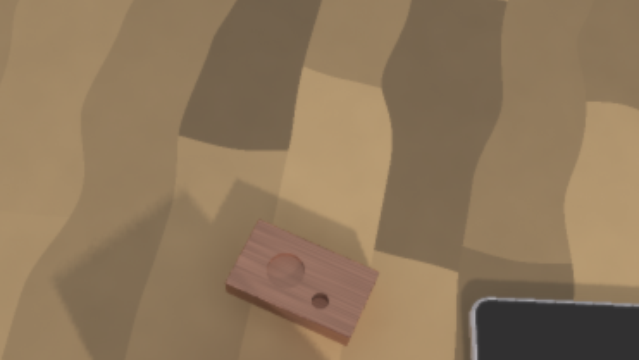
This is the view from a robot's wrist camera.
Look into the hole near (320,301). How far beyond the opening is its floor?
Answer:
0.8 centimetres
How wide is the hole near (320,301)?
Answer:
0.9 centimetres
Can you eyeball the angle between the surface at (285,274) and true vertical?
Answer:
90 degrees
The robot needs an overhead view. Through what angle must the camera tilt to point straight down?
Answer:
26 degrees
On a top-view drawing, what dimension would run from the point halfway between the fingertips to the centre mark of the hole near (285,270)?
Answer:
13.7 centimetres
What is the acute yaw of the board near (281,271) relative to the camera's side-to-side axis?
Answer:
24 degrees
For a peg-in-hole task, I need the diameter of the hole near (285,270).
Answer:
2.0 centimetres
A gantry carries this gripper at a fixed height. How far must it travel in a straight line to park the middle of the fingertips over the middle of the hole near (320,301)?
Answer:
12.0 centimetres
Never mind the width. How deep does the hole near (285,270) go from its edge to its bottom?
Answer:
0.4 centimetres
